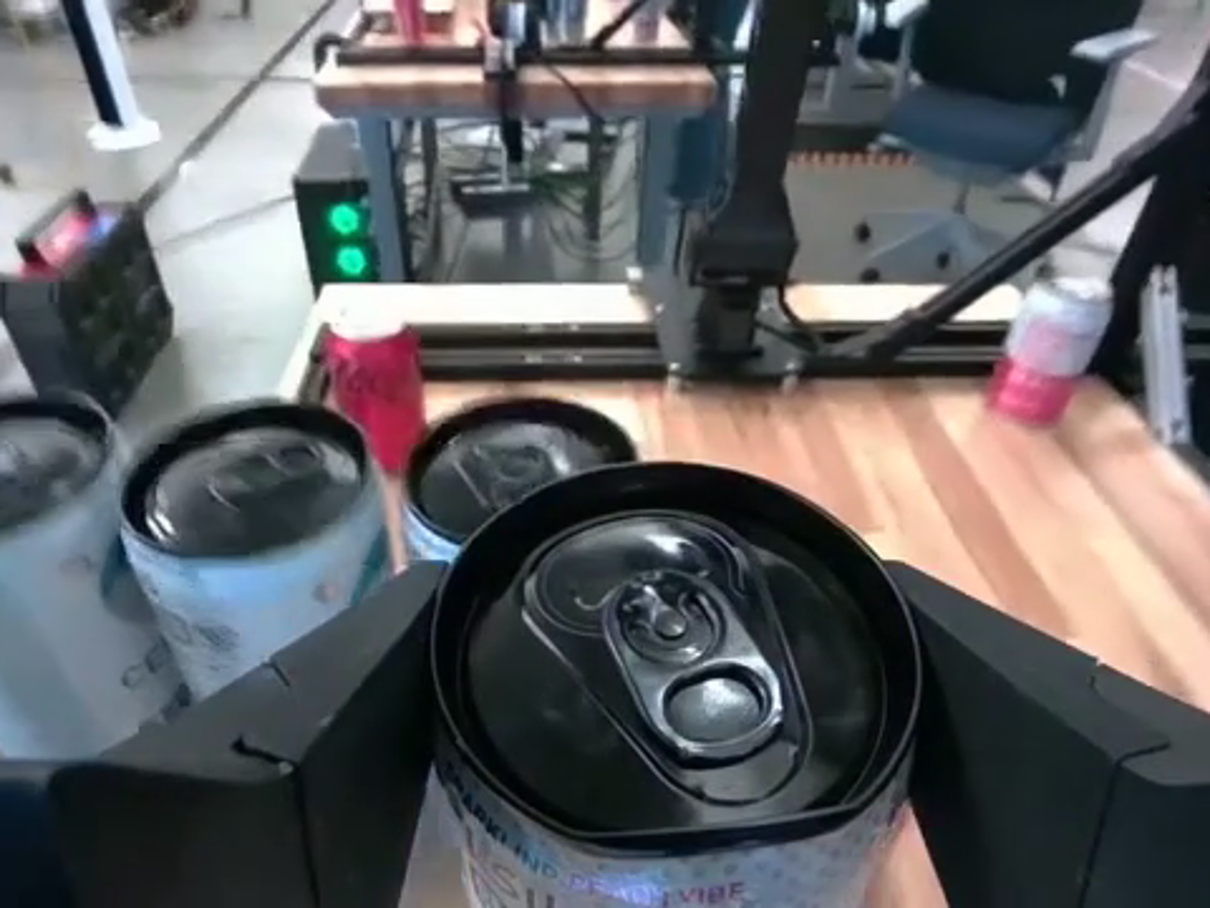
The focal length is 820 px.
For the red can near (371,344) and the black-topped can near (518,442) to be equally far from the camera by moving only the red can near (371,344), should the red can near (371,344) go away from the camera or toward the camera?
Toward the camera
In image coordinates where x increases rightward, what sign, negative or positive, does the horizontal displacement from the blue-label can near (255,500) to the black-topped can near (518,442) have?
Positive
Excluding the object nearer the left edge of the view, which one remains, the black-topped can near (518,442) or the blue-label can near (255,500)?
The black-topped can
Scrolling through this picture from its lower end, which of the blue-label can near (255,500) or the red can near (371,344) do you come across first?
The blue-label can
